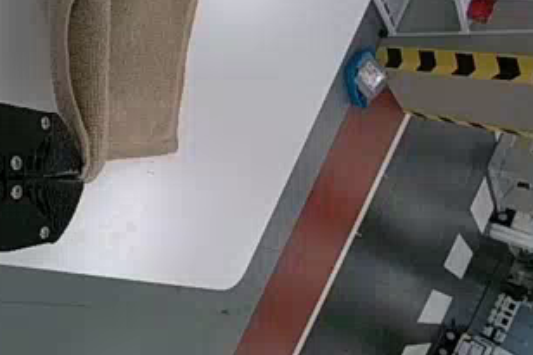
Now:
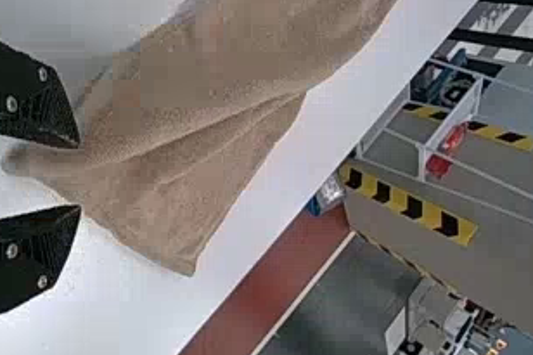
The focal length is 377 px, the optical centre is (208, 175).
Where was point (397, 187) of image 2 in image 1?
[441, 50]
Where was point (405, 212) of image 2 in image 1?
[456, 71]
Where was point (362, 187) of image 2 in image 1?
[404, 63]
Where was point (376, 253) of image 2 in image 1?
[439, 129]
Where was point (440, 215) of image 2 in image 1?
[496, 61]
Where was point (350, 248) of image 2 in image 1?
[409, 132]
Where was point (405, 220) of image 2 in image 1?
[459, 80]
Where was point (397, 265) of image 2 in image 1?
[464, 135]
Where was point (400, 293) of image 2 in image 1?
[476, 164]
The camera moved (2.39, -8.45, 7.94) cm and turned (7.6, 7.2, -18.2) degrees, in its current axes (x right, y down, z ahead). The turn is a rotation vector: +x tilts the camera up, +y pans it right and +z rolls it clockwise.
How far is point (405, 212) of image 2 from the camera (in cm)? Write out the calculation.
Match in image 1: (456, 71)
Lens distortion: small
With the camera's turn undone = (456, 71) rotated by (-7.6, -7.2, 18.2) degrees = (401, 196)
Shift in y = 196 - 212 = -16 px
Pixels from centre = 196 - 175 = 21 px
Depth = (focal length * move down - pixels from centre * move ahead) / shift = (377 * (-8.45) - 21 * 7.94) / (-16) = (-3185.65 - 166.74) / (-16) = -3352.39 / (-16) = 209.5 cm
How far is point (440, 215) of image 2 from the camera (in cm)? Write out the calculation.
Match in image 1: (496, 61)
Lens distortion: small
With the camera's turn undone = (496, 61) rotated by (-7.6, -7.2, 18.2) degrees = (435, 198)
Shift in y = 198 - 215 = -17 px
Pixels from centre = 198 - 175 = 23 px
Depth = (focal length * move down - pixels from centre * move ahead) / shift = (377 * (-8.45) - 23 * 7.94) / (-17) = (-3185.65 - 182.62) / (-17) = -3368.27 / (-17) = 198.1 cm
